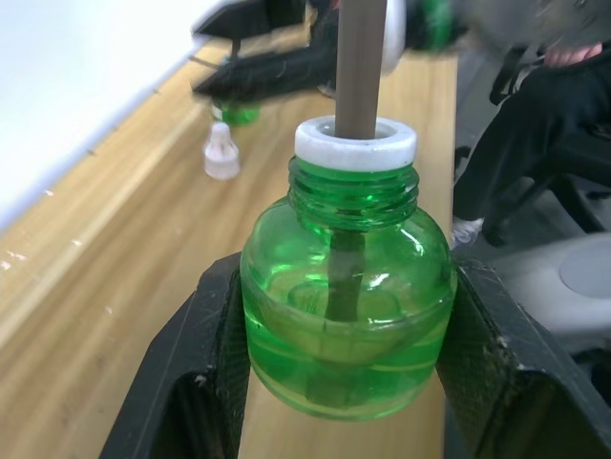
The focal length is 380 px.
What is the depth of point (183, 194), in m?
0.287
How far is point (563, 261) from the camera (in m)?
0.318
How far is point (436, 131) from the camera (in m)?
0.371
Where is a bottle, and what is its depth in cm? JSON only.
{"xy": [348, 274], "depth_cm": 6.6}
